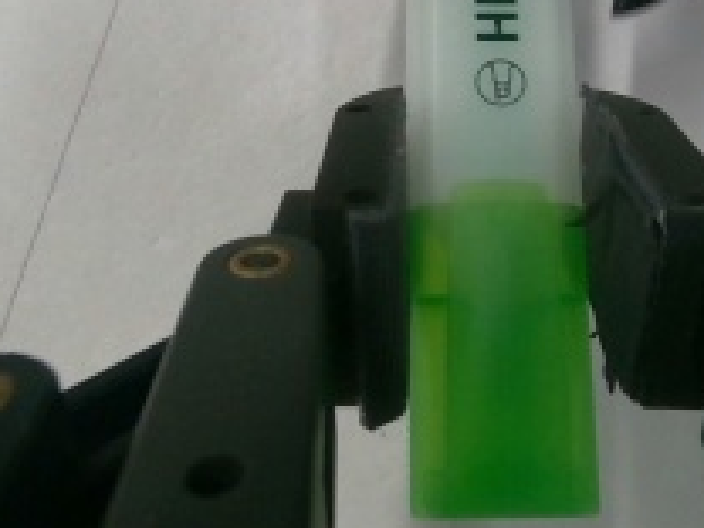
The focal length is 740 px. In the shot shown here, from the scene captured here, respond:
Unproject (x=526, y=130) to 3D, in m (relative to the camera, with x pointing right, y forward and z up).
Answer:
(0.022, 0.090, 0.017)

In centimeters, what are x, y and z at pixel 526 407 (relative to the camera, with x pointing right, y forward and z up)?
(2.1, 8.5, -1.7)

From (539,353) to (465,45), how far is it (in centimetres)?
4.0

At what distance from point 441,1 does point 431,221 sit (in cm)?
2.9

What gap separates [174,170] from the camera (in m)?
0.15

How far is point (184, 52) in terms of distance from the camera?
0.15m

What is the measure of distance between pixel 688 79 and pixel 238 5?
94mm

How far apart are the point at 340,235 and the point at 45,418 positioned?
0.03 meters

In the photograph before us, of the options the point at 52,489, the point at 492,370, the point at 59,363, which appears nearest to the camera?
the point at 52,489

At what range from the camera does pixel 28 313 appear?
147 millimetres

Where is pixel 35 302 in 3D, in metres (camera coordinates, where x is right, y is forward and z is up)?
(-0.059, 0.148, -0.007)

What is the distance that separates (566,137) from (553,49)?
1.2 cm

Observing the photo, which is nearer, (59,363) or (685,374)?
(685,374)

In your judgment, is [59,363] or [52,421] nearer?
[52,421]

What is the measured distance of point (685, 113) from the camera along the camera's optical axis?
13.5 centimetres

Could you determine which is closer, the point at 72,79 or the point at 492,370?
the point at 492,370

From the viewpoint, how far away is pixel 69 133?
154 millimetres

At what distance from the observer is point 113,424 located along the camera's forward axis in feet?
0.25

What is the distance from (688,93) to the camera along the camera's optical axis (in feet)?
0.44

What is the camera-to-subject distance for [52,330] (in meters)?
0.15

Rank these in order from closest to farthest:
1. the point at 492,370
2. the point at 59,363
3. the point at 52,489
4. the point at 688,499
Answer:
the point at 52,489 < the point at 492,370 < the point at 688,499 < the point at 59,363

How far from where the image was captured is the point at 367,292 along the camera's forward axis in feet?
0.26

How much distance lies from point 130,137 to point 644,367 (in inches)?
4.40
